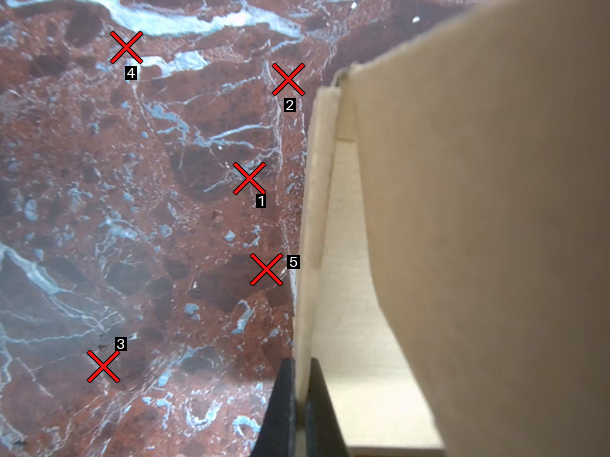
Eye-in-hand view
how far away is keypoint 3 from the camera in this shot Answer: About 0.123m
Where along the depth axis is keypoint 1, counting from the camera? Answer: About 0.123m
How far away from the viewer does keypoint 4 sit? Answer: About 0.115m
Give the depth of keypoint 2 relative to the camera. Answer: About 0.121m
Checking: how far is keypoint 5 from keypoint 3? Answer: About 0.090m
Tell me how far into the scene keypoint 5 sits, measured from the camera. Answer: About 0.126m
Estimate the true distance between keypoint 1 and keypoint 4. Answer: About 0.077m
